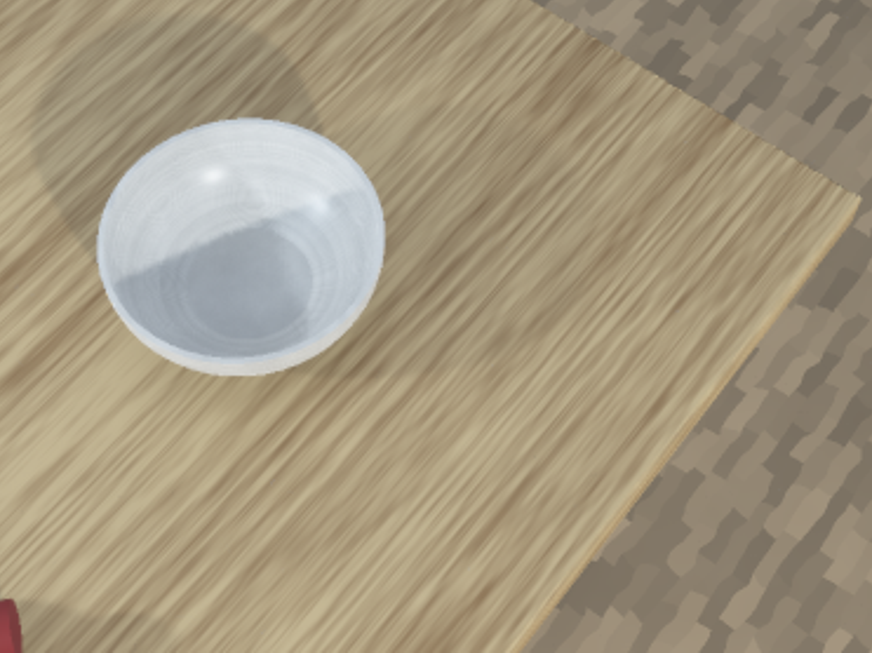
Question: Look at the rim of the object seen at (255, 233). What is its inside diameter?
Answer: ~149 mm

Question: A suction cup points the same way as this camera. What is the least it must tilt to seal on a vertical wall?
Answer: ~62 deg

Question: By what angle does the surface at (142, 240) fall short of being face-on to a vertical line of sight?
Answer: ~48 deg

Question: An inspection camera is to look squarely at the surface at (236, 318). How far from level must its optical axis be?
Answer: ~90 deg

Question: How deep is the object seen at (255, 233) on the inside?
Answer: ~52 mm

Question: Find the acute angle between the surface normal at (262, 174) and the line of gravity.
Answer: ~47 deg

